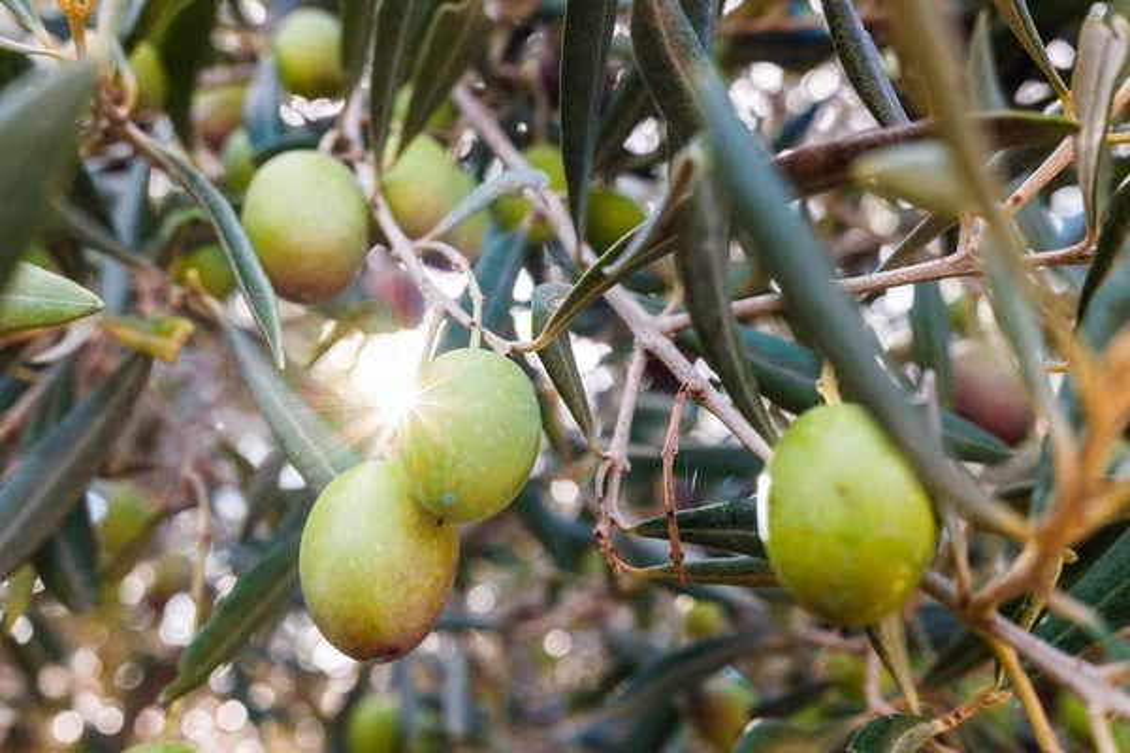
The true width of the single olive fruit at (846,516) is 1.6 centimeters.
The olive cluster at (417,507) is at a depth of 17.3 centimeters.
Between the olive stem at (614,294) and the single olive fruit at (846,516), the distance is 7.3 centimeters.
Measured end to end, the olive cluster at (417,507) is approximately 3.7 centimeters.
